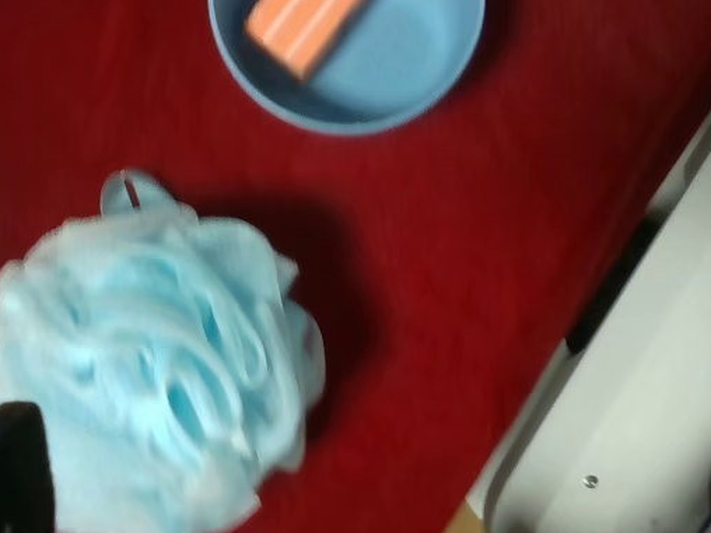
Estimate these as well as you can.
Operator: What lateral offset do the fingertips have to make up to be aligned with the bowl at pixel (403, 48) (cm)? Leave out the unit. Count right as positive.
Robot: 1.9
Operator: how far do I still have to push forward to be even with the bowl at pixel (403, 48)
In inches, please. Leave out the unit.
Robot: 12.0
